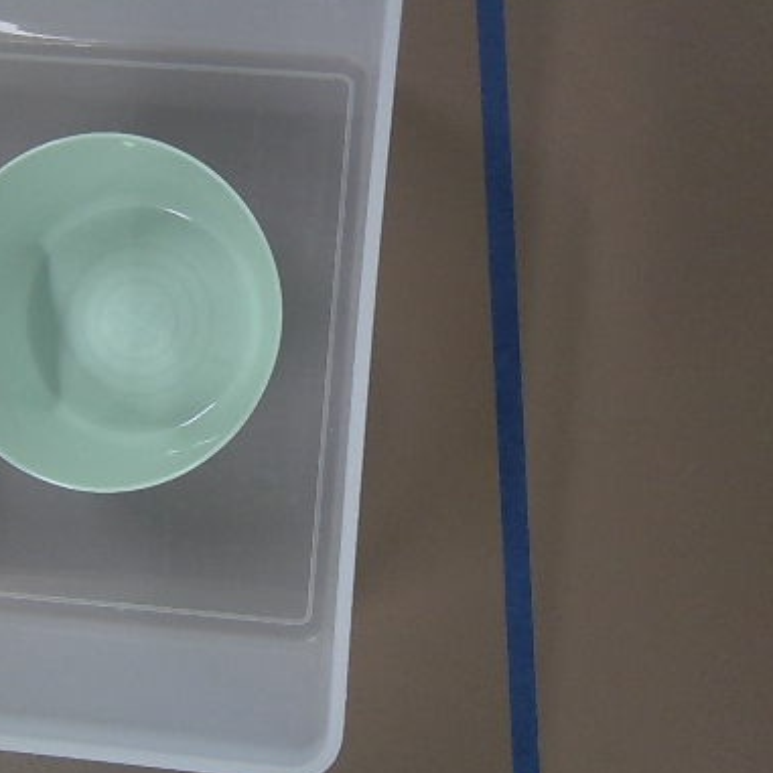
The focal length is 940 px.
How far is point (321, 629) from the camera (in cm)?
35.8
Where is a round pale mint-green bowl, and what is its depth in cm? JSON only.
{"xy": [108, 309], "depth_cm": 36.2}
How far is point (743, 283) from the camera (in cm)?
34.7
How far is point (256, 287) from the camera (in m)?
0.350
